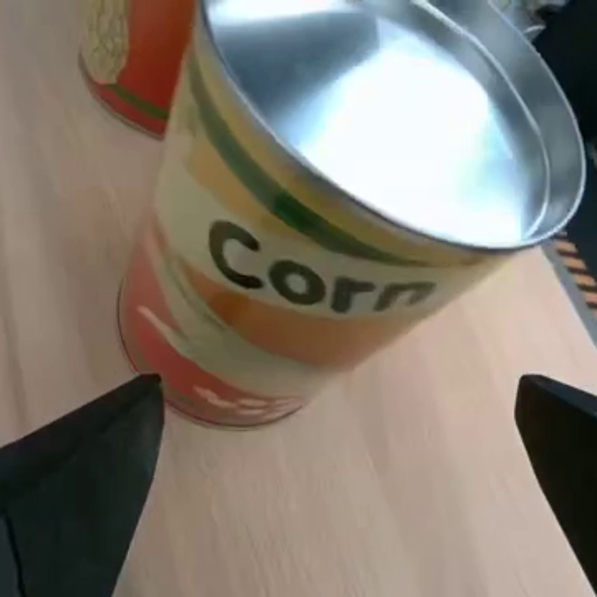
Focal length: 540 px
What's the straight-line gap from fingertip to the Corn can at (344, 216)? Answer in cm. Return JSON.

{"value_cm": 4.1}

